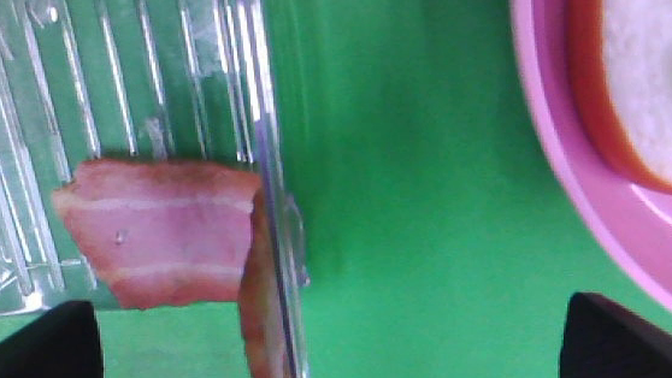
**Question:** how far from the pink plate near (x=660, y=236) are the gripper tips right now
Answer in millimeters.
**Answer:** 97 mm

